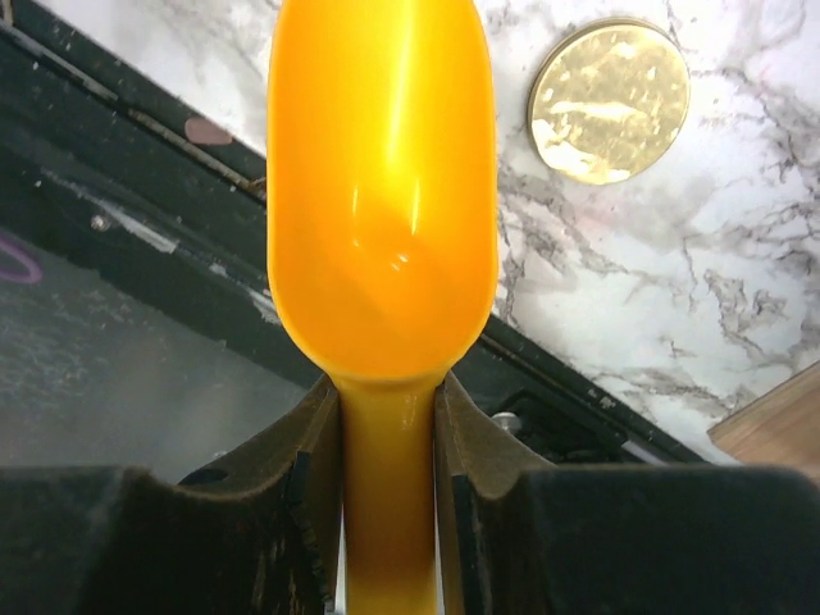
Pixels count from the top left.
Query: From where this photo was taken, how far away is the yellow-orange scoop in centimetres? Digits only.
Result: 14.2
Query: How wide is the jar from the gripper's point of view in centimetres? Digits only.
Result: 8.3
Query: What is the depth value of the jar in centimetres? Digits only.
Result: 26.5
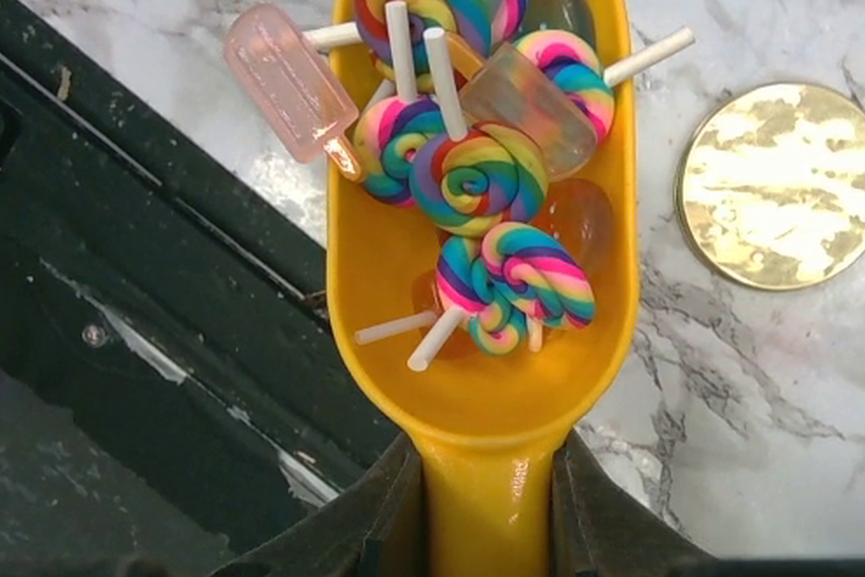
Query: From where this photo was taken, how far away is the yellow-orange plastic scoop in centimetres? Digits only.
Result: 14.0
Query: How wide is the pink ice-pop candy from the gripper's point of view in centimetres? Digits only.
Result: 1.4
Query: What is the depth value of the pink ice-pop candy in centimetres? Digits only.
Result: 12.3
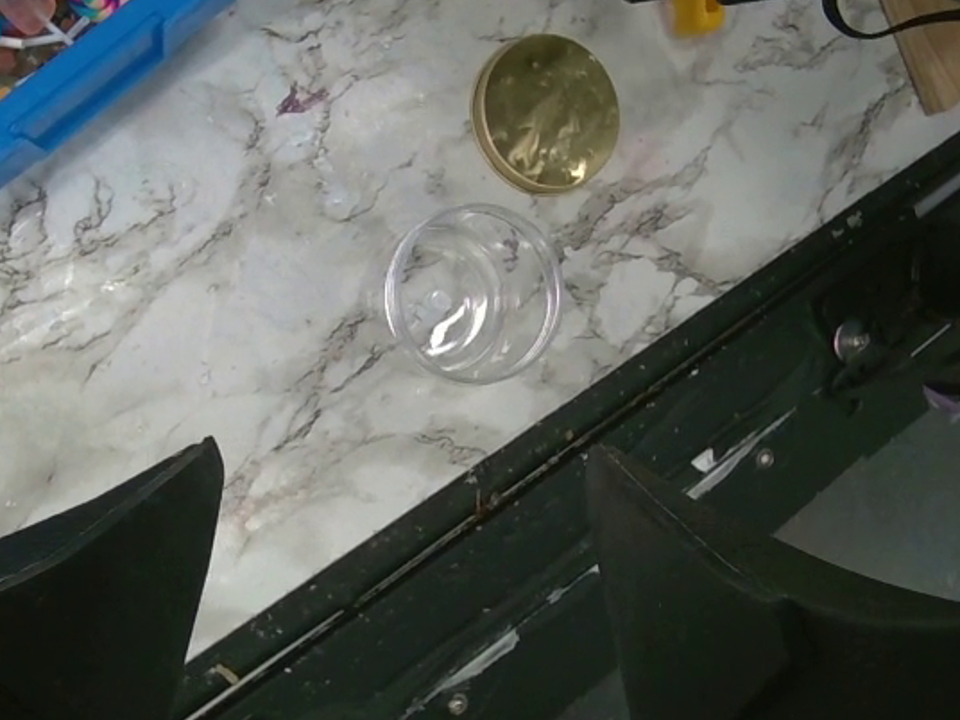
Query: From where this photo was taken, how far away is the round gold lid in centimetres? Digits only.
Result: 37.5
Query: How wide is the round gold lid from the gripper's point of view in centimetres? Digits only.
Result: 8.2
